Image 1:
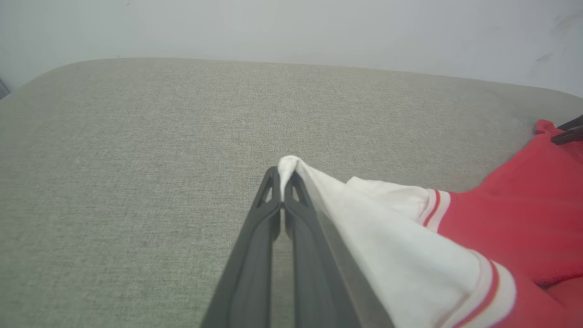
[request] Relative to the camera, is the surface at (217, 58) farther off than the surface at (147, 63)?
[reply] yes
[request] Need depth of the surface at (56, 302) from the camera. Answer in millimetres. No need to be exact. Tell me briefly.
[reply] 117mm, roughly.
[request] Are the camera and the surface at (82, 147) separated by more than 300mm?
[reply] no
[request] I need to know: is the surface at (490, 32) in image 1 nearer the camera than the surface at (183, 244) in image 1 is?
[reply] no
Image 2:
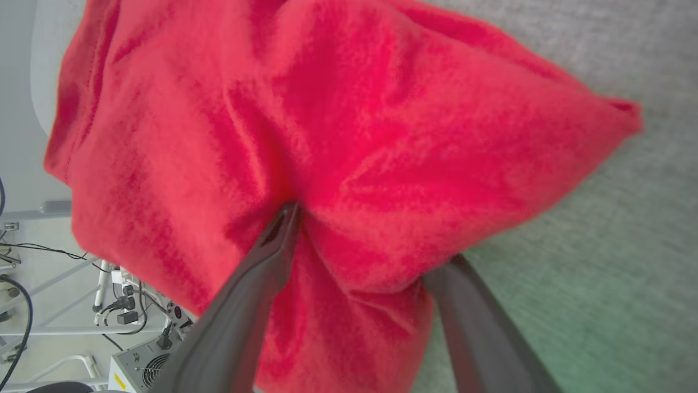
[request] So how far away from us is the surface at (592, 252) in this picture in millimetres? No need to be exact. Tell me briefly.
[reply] 65mm.
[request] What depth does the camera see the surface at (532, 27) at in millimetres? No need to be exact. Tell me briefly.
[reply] It's 62mm away.
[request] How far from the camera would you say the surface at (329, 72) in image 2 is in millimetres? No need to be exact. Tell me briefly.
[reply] It's roughly 85mm from the lens.
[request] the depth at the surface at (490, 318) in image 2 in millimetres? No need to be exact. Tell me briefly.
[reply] Estimated at 62mm.
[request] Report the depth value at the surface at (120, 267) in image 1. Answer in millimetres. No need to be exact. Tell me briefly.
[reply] Around 133mm.
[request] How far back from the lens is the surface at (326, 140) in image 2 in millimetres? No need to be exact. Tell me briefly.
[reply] 91mm from the camera.
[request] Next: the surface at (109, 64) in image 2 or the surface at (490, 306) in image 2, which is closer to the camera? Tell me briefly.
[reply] It's the surface at (490, 306) in image 2.
